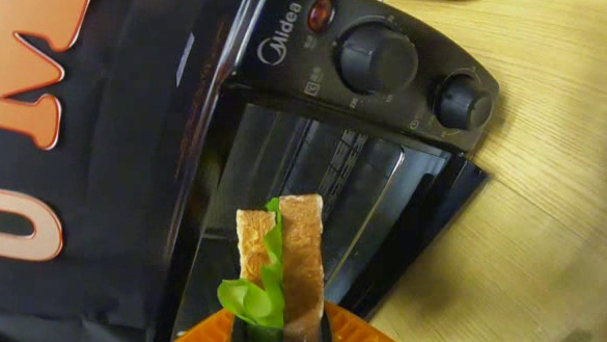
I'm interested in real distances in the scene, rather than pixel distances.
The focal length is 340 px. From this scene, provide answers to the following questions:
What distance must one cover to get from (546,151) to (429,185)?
0.093 meters

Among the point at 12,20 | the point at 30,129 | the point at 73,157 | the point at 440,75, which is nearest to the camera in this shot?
the point at 440,75

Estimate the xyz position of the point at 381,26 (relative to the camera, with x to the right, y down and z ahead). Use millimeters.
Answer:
(37, -75, 140)

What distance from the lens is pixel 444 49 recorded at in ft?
0.540

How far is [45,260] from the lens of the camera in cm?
65.8

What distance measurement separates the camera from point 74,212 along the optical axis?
0.617m

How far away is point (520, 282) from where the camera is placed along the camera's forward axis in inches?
7.30

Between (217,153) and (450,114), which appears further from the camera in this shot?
(450,114)

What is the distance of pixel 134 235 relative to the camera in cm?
71.4

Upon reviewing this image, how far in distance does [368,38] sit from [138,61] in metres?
0.507

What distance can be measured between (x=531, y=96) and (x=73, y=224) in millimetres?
831

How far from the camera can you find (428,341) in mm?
233

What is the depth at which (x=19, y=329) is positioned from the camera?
66.2 cm

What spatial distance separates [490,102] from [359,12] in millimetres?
101

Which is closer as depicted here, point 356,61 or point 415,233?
point 356,61

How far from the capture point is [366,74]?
13.8 cm

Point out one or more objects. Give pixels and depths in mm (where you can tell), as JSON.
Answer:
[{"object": "toaster oven", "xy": [329, 123]}, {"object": "knobs", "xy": [376, 59], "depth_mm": 133}, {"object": "sandwich", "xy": [286, 280]}, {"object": "wooden counter", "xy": [599, 123]}, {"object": "door", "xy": [423, 229], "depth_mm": 237}]

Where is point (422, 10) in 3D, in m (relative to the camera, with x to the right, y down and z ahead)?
(0.132, -0.195, 0.313)
